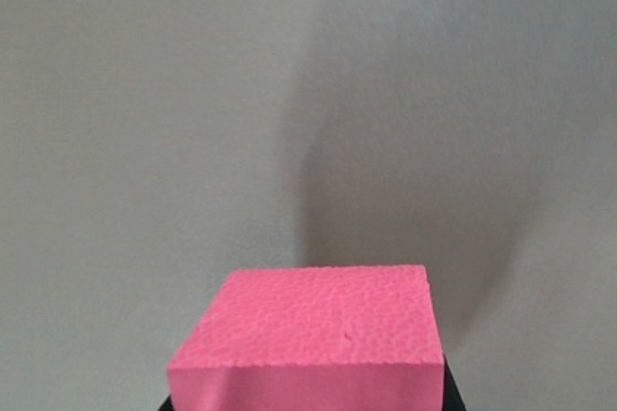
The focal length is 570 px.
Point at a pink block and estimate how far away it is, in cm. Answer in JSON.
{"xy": [306, 381], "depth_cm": 11.3}
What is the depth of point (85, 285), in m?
0.23
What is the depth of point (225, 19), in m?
0.20
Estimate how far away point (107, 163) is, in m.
0.22
